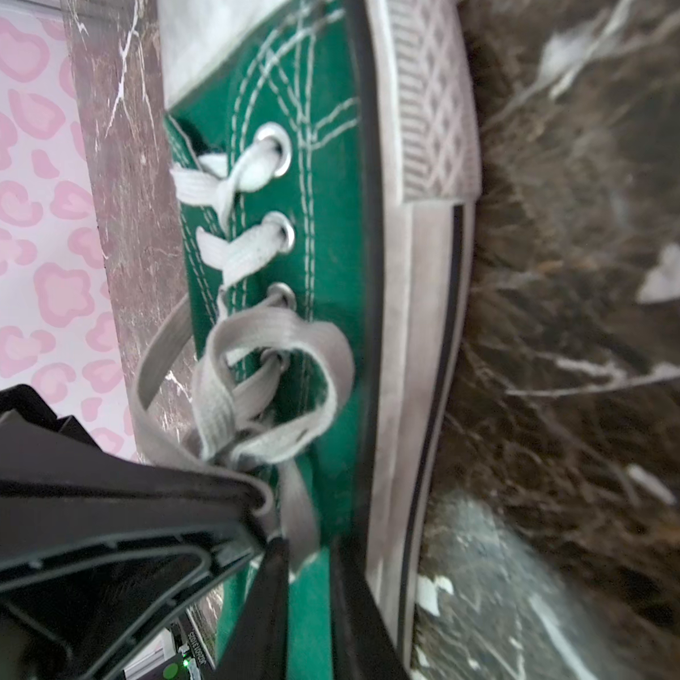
### In the tool frame, what is the left/right and up/down move toward the sneaker?
1. right: 0 centimeters and down: 9 centimeters 2. right: 0 centimeters and up: 9 centimeters
2.

### remaining gripper advance to the sneaker?
1. 1 centimeter 2. 2 centimeters
2.

